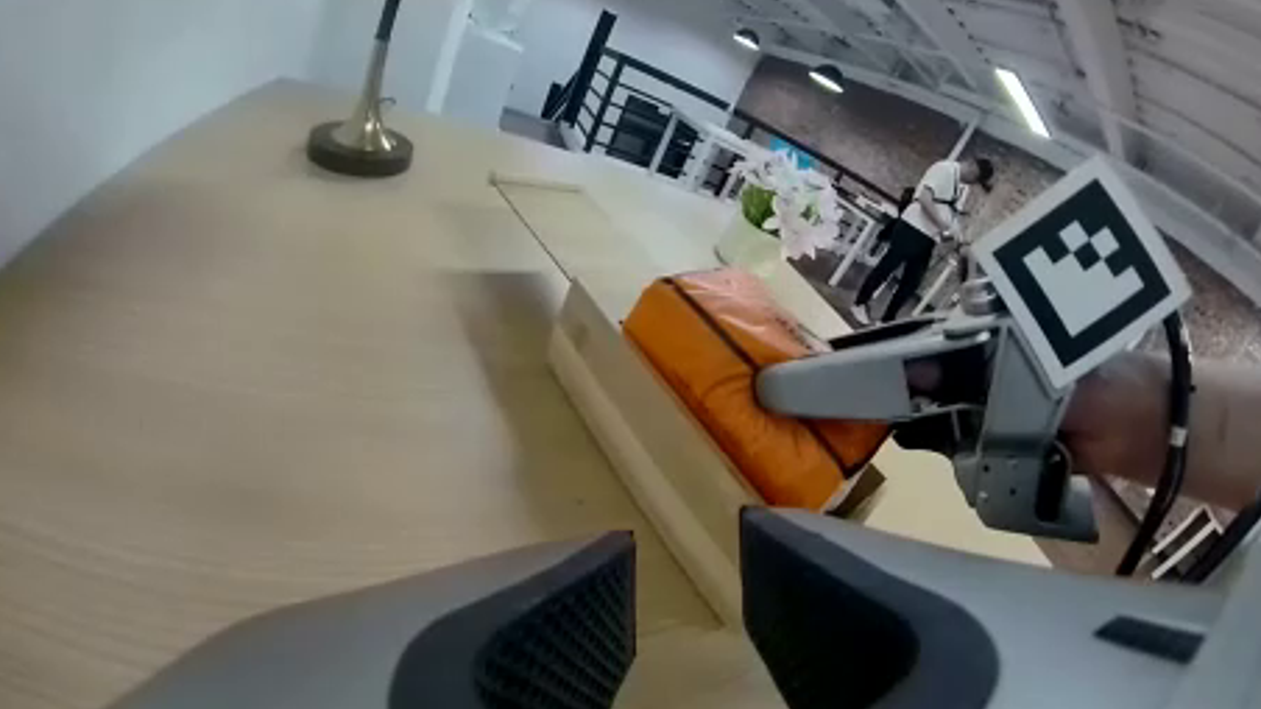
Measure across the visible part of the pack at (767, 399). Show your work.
Actual span ~ 14.5 cm
Endpoints: (662, 277), (842, 487)
Apparent span = sqrt((842 - 662)**2 + (487 - 277)**2) = 277 px
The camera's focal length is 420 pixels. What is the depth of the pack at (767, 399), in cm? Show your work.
Distance = focal length * actual span / apparent span = 420 * 14.5 / 277 = 22.0 cm
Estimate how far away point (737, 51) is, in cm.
529.1
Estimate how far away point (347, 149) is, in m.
0.386
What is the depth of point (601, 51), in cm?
314.0
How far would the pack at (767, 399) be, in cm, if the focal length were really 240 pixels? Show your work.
Distance = focal length * actual span / apparent span = 240 * 14.5 / 277 = 12.6 cm
